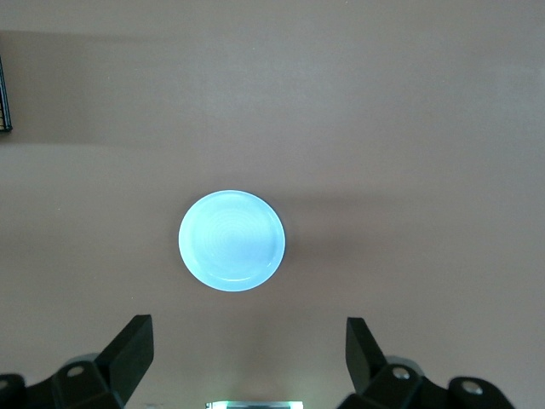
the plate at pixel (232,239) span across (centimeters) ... 19
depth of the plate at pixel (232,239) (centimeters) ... 59
